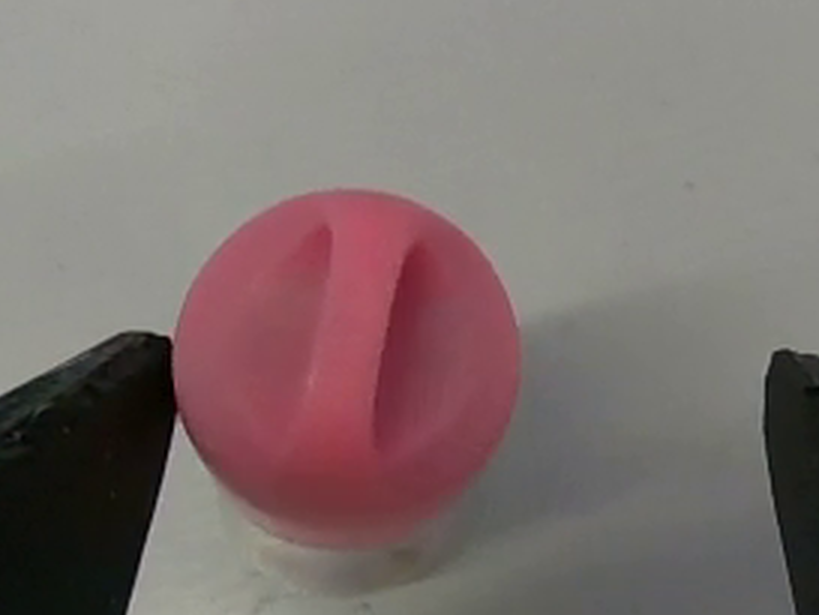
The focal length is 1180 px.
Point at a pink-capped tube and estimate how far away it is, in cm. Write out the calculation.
Pixel: (346, 367)
Endpoints: (247, 511), (442, 219)
Span in pixels = √((442 − 247)² + (511 − 219)²) = 351 px
Physical span ≈ 4.3 cm
Distance = focal length × physical span / span in pixels = 1180 × 4.3 / 351 = 14.5 cm
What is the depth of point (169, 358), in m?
0.15
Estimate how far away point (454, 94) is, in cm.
28.5
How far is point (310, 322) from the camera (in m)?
0.14
